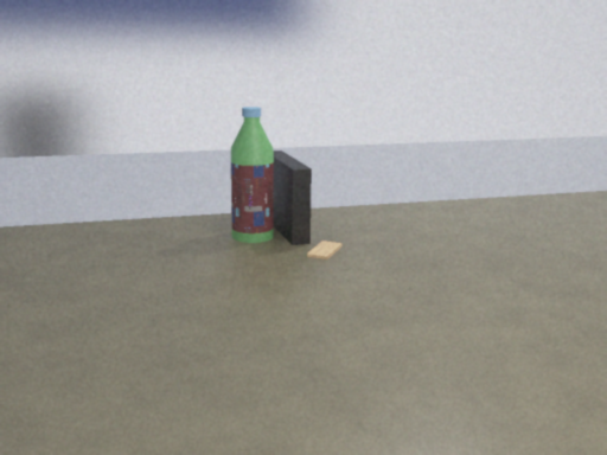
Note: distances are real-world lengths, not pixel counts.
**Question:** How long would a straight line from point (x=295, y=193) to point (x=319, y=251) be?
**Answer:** 9.8 cm

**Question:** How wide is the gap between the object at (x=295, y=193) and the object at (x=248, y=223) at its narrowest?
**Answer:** 1.3 cm

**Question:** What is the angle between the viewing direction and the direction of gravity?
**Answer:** 73°

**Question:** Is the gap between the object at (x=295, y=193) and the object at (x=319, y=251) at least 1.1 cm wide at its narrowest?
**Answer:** yes

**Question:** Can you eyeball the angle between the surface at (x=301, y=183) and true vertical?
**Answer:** 0°

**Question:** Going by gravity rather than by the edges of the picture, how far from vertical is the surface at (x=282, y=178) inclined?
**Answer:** 0°

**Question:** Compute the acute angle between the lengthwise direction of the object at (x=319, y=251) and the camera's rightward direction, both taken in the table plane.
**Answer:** 68°

